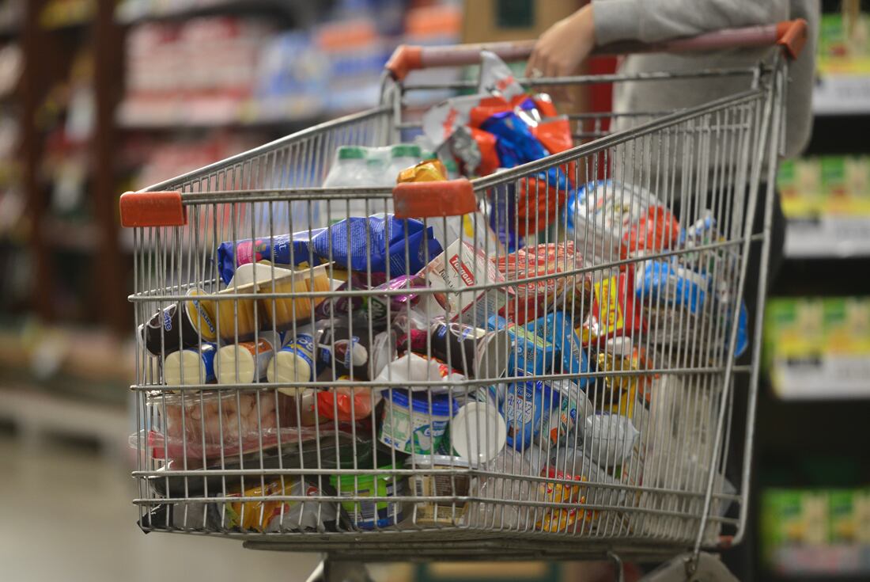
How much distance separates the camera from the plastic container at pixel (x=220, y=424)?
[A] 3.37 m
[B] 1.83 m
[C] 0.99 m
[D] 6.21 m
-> [B] 1.83 m
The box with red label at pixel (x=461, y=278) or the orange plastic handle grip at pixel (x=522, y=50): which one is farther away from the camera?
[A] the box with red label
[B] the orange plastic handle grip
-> [B] the orange plastic handle grip
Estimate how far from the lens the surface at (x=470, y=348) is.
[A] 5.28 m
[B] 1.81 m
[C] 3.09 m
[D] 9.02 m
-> [B] 1.81 m
